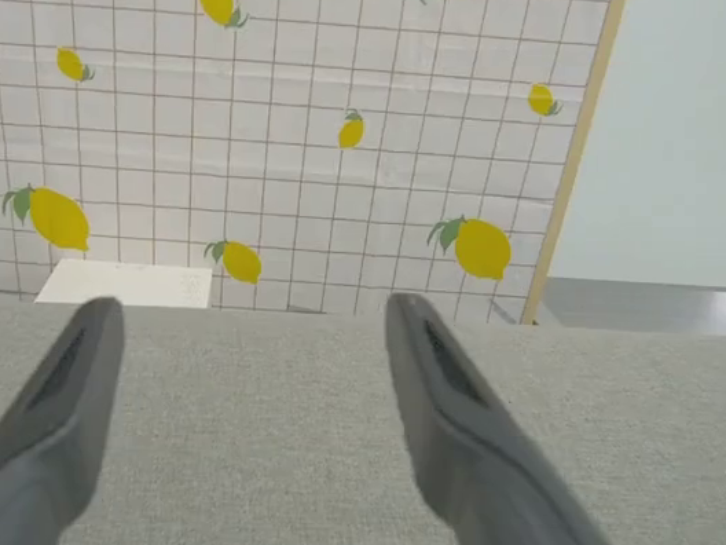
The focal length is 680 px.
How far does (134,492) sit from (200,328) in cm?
14.6

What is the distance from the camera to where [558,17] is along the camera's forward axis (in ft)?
2.811

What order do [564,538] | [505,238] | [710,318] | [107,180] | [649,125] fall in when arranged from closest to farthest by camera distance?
[564,538] → [107,180] → [505,238] → [649,125] → [710,318]

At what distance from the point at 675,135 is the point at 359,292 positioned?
562mm

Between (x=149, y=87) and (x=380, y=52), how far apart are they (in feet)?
0.947

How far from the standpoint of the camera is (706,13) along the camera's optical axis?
41.88 inches

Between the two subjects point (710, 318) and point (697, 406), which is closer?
point (697, 406)

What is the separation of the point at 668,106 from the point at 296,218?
0.610m

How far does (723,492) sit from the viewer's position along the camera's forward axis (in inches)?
13.45

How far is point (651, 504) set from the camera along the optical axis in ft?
1.065

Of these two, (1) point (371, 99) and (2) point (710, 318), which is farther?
(2) point (710, 318)

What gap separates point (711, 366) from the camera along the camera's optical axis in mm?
461

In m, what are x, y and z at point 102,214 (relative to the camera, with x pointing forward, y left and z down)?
(0.876, 0.356, -0.082)

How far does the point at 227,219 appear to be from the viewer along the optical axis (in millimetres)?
908

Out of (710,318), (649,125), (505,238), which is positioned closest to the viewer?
(505,238)

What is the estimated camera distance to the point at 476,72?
0.870 meters

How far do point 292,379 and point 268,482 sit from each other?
0.084 m

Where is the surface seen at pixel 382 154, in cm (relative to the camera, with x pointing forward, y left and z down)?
(89.9, -2.1, -15.5)

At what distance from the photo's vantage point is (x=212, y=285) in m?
0.950

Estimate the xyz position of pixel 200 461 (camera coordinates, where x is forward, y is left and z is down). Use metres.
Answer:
(0.296, 0.073, 0.085)

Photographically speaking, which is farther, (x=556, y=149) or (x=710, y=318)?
(x=710, y=318)

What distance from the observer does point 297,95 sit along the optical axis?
848 mm

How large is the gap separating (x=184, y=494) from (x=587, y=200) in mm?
1014
